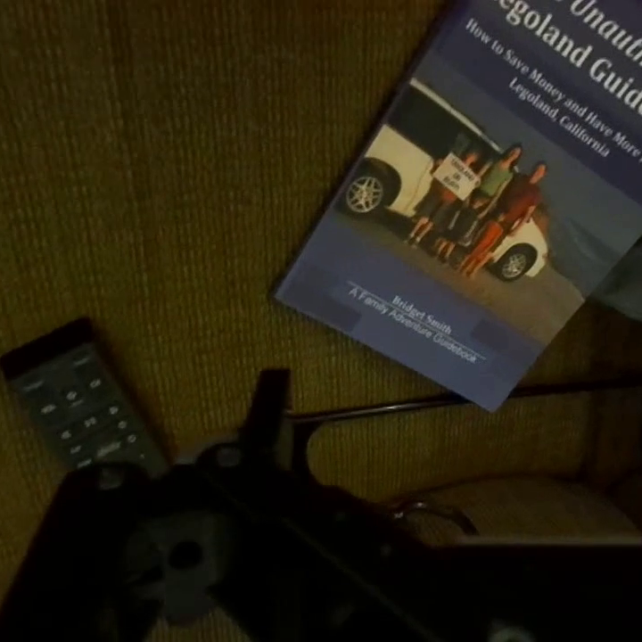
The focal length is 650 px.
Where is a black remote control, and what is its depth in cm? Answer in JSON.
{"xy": [57, 371], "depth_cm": 31.5}
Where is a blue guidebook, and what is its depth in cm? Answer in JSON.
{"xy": [569, 103], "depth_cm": 32.4}
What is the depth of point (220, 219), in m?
0.319
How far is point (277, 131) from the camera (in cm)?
30.9
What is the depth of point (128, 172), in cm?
29.0
